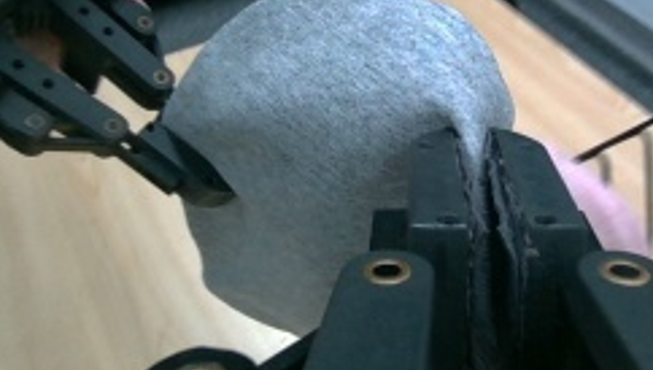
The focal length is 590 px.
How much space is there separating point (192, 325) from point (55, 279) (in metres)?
0.11

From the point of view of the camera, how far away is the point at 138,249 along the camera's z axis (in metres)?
0.46

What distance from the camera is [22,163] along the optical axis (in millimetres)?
519

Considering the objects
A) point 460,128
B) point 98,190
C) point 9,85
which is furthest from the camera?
point 98,190

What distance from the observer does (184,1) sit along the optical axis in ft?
5.41

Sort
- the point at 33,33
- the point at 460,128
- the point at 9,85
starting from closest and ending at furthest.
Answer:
the point at 460,128, the point at 9,85, the point at 33,33

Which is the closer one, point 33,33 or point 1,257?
point 33,33

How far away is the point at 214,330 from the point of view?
0.42 m

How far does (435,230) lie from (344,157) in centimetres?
6.3

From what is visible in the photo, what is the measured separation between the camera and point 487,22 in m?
0.63

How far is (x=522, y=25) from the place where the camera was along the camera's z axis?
2.067ft

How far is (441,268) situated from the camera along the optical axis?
78mm

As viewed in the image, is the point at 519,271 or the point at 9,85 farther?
the point at 9,85

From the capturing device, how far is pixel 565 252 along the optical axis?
2.94 inches

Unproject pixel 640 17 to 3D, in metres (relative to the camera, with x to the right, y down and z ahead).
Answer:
(0.874, -0.465, 1.490)

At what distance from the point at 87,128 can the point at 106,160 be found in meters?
0.34

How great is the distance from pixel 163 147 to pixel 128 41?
0.135 feet

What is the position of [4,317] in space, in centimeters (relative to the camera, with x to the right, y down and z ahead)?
(-21.0, 8.6, 43.4)

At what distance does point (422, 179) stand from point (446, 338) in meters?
0.02

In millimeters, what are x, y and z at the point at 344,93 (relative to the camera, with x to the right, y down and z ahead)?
(4, -21, 131)

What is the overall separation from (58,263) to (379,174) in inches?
15.18

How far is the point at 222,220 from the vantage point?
0.21m

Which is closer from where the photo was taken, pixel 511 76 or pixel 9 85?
pixel 9 85
